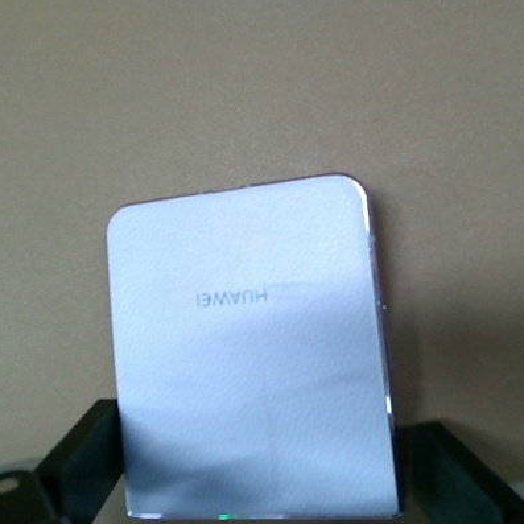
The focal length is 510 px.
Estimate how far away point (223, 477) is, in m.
0.130
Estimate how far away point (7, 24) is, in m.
0.177
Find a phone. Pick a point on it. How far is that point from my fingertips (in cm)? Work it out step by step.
Where the fingertips would meet: at (278, 416), depth ≈ 16.4 cm
Phone: at (252, 347), depth ≈ 13.1 cm
Forward = object depth - fingertip depth = 13.1 - 16.4 = -3.3 cm
Right of the fingertips ≈ -0.4 cm
Down from the fingertips ≈ -3.0 cm
Straight-line distance = √(forward² + right² + down²) = √((-3.3)² + (-0.4)² + (-3.0)²) = 4.5 cm
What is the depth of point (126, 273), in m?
0.141
